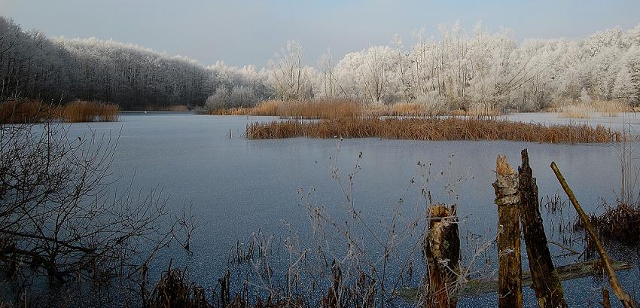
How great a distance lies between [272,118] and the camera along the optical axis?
15359mm

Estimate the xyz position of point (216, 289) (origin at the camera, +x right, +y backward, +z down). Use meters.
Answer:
(-0.49, -2.07, 0.64)

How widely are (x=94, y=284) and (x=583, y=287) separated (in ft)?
7.52

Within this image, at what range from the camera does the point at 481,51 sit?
698 inches

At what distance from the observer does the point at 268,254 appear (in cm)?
253

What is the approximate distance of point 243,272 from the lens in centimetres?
226

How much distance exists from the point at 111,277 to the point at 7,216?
588 millimetres

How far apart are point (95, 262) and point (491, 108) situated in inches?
595

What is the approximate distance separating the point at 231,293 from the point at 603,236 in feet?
7.87

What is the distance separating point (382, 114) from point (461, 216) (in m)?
9.93

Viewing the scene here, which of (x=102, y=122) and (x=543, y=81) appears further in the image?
(x=543, y=81)

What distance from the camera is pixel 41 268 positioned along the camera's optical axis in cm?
243

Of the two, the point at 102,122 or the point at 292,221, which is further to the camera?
the point at 102,122

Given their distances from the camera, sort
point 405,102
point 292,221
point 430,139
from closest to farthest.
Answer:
point 292,221, point 430,139, point 405,102

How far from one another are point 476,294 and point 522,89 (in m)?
22.4

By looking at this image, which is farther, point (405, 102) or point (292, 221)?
point (405, 102)

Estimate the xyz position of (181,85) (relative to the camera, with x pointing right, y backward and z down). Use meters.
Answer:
(-11.73, -37.25, -5.78)

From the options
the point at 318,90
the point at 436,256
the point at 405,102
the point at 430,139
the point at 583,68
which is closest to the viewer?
the point at 436,256

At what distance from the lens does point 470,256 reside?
7.95 feet

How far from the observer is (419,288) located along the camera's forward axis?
1700mm

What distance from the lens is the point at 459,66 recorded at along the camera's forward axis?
57.1 feet

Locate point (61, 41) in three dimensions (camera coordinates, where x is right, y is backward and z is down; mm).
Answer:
(-20292, -34625, -8802)

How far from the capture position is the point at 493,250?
260cm
